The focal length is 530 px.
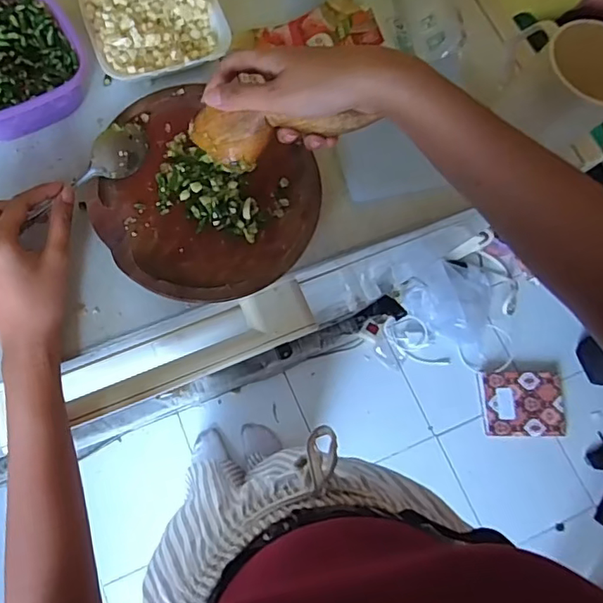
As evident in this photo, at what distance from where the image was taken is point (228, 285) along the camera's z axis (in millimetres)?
412

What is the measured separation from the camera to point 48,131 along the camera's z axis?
0.434 metres

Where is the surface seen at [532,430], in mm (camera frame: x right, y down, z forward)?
(588, 334, 1564)

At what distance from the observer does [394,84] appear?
30.6 cm

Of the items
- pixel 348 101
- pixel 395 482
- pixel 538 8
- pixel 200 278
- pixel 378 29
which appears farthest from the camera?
pixel 538 8

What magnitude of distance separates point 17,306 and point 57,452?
111 mm

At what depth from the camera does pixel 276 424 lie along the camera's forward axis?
55.83 inches

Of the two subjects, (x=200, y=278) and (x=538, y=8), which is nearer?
(x=200, y=278)

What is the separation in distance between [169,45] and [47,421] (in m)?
0.342

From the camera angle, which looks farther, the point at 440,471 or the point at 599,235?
the point at 440,471

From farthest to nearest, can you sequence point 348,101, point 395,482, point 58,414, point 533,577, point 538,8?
point 538,8 → point 395,482 → point 58,414 → point 348,101 → point 533,577

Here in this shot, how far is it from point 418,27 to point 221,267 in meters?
0.283

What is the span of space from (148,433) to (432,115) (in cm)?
121.1

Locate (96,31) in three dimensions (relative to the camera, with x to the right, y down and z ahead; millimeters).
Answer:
(-182, -240, 424)

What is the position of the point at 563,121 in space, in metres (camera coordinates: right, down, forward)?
(0.224, -0.162, 0.503)

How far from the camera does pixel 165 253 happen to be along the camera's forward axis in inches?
16.51

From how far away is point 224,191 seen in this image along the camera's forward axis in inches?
17.30

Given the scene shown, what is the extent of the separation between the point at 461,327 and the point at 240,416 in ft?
2.129

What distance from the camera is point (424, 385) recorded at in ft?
5.068

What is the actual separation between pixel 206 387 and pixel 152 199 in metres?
0.886

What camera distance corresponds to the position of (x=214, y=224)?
436mm

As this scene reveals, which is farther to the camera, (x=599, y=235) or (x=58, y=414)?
(x=58, y=414)

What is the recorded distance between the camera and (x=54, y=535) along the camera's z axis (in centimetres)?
35.1
